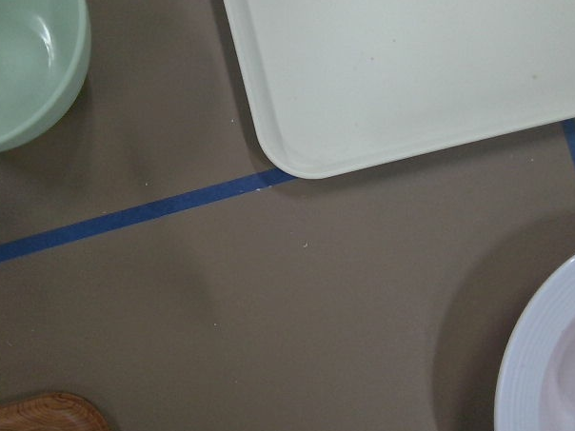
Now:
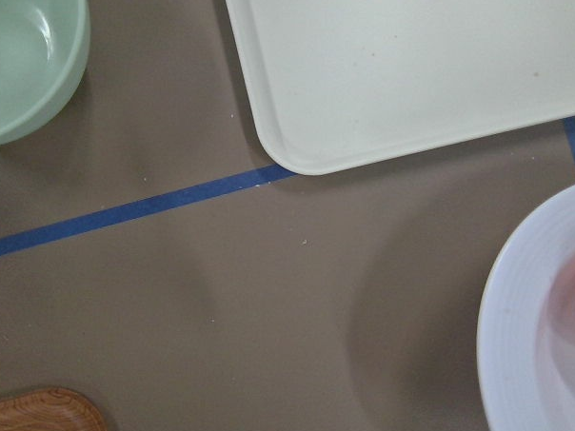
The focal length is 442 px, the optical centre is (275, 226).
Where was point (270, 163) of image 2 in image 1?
[271, 167]
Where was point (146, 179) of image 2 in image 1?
[147, 184]
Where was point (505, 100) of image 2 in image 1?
[504, 102]
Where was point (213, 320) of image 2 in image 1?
[215, 324]
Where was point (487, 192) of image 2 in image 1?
[487, 194]
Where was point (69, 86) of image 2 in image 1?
[70, 93]
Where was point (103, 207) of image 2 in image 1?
[105, 213]
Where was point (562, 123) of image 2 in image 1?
[561, 125]
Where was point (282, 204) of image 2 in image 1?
[282, 207]
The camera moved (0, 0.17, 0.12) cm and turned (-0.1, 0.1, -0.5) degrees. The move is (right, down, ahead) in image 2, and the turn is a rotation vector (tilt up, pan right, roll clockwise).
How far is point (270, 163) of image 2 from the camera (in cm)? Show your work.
Same point in image 1: (271, 167)
Lens distortion: small
With the camera's turn undone = (271, 167) rotated by (0.1, -0.1, 0.5) degrees = (271, 166)
Parallax in y = 166 - 163 = 3 px, too small to triangulate
Depth by eye ≈ 27.0 cm
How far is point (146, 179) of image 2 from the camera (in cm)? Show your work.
Same point in image 1: (147, 184)
Lens distortion: small
With the camera's turn undone = (147, 184) rotated by (0.1, -0.1, 0.5) degrees = (147, 182)
Parallax in y = 182 - 179 = 3 px, too small to triangulate
Depth by eye ≈ 26.5 cm
